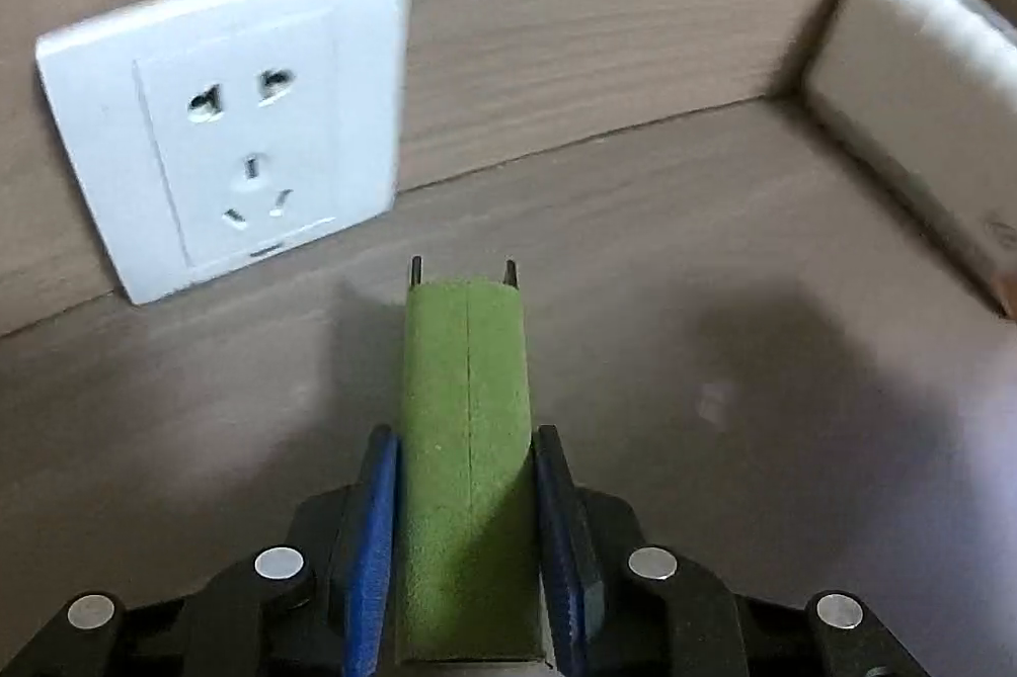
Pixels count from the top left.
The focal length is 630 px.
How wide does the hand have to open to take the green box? Approx. 22 mm
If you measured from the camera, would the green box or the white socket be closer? The green box
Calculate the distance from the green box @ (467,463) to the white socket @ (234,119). Approx. 91 mm
